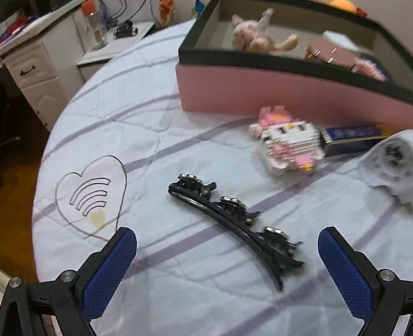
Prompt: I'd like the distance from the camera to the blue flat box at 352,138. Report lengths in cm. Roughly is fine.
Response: 14cm from the camera.

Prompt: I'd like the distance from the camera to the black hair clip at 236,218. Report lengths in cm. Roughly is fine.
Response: 12cm from the camera.

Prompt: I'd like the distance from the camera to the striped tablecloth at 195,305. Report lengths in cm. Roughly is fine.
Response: 10cm from the camera.

